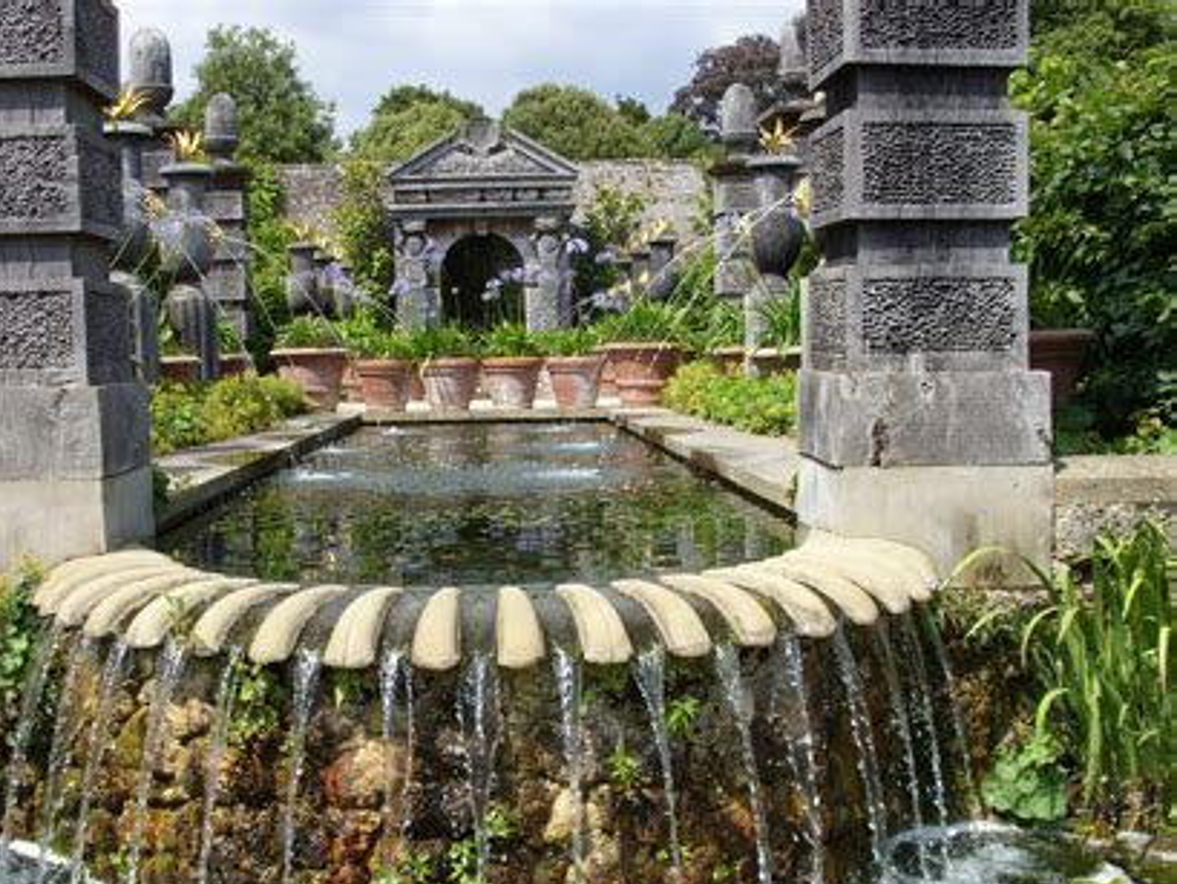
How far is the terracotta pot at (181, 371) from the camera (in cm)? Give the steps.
Edges: (158, 369), (199, 369)
Real size ≈ 32.7 cm
Size in pixels = 199 - 158 = 41 px
Focal length ≈ 1500 px
Depth = focal length * real size / size in pixels = 1500 * 32.7 / 41 = 1196.3 cm
